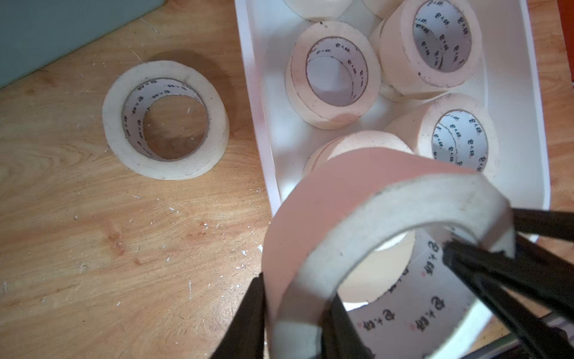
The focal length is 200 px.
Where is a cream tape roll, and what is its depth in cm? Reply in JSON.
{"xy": [154, 80], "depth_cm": 20.7}
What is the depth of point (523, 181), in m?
0.26
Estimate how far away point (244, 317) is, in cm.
6.6
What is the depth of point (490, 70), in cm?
28.5
